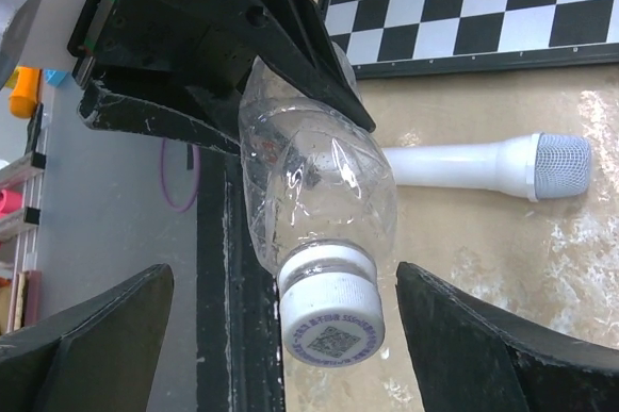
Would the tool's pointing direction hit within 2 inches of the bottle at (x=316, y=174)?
Yes

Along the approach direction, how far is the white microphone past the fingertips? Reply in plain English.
That'd be 4.9 inches.

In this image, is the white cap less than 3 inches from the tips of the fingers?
Yes

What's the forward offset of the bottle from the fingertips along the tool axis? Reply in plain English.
0.8 inches or so.

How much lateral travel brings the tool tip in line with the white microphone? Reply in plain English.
For the white microphone: 6.7 inches right.

